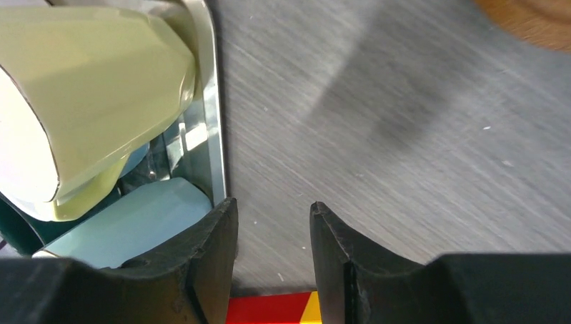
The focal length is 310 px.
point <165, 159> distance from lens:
26.4 cm
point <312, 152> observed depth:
20.3 cm
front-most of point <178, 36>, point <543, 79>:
Point <543, 79>
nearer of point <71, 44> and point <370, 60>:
Point <71, 44>
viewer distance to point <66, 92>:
12.1 cm
